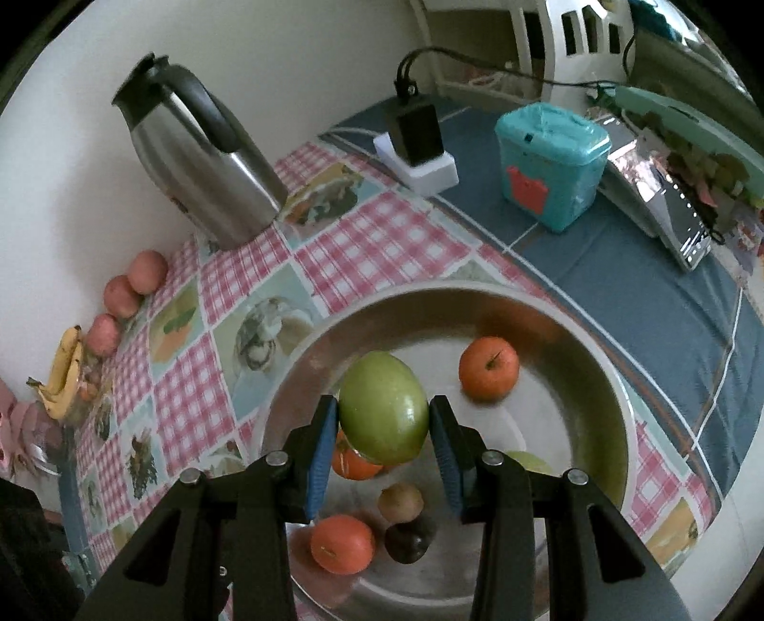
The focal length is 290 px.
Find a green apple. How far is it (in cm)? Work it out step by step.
Position in the image: (383, 400)
Edges: (339, 410), (428, 405)
Span in the image = √((428 − 339)² + (410 − 405)²) = 89 px
Physical span ≈ 3.5 cm
Distance from the camera = focal length × physical span / span in the image = 290 × 3.5 / 89 = 11.4 cm
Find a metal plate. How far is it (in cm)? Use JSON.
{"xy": [568, 412], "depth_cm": 14.5}
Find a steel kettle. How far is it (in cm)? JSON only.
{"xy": [195, 149], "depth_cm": 21.9}
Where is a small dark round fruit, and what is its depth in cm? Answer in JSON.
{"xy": [407, 542], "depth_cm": 12.9}
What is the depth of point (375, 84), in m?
0.384
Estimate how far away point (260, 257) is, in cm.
30.0
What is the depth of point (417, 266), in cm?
23.1
